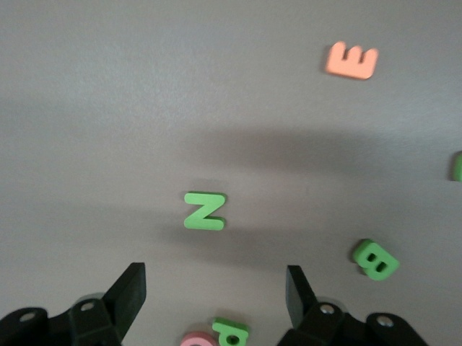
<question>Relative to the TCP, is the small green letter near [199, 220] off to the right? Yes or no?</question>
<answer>no</answer>
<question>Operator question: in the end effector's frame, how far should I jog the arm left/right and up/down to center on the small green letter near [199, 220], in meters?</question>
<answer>left by 0.017 and up by 0.022</answer>
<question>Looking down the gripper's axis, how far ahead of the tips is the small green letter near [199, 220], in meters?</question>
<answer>0.061</answer>
